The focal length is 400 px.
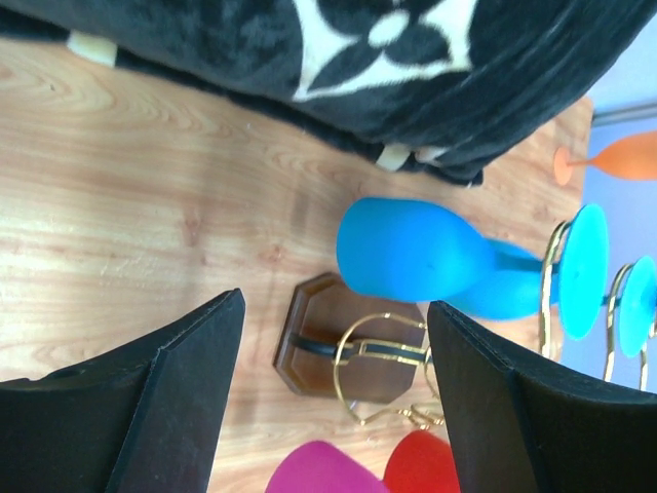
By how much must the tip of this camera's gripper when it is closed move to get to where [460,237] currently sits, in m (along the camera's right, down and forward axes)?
(0.086, -0.027, 0.121)

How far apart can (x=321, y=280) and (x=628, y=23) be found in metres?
0.34

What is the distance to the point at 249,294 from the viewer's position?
0.41 metres

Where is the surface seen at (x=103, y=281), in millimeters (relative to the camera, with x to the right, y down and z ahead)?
(-193, 26, 331)

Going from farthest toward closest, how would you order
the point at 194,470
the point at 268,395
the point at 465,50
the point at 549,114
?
1. the point at 268,395
2. the point at 549,114
3. the point at 465,50
4. the point at 194,470

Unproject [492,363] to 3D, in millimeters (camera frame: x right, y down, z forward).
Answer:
(34, 24, 85)

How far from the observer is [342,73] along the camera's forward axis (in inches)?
10.48

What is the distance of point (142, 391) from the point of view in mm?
73

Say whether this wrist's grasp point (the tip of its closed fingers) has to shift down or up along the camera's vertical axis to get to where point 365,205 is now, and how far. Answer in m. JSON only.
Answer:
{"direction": "up", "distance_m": 0.053}

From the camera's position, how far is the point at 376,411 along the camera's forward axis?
1.723 feet

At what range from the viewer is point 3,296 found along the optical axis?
0.29 m

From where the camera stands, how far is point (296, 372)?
0.43 metres

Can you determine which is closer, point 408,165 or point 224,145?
point 224,145

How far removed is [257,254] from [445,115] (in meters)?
0.22

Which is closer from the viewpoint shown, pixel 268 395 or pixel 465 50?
pixel 465 50

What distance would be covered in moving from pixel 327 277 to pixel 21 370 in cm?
28.5

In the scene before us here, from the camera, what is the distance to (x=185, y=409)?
0.309ft

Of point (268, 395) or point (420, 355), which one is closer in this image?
point (268, 395)

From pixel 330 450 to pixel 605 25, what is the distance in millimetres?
377

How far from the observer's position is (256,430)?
422 millimetres

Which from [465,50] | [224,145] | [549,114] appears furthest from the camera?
[224,145]

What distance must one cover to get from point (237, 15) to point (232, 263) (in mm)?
232

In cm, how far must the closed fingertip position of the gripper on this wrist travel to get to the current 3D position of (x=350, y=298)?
32.3

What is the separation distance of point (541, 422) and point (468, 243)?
0.707 feet

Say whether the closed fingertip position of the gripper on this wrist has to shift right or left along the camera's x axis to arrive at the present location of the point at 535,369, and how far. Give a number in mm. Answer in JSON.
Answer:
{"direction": "right", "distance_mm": 41}

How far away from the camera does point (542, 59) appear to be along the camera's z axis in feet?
0.91

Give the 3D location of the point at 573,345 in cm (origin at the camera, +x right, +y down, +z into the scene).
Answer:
(50.3, 20.1, 83.6)
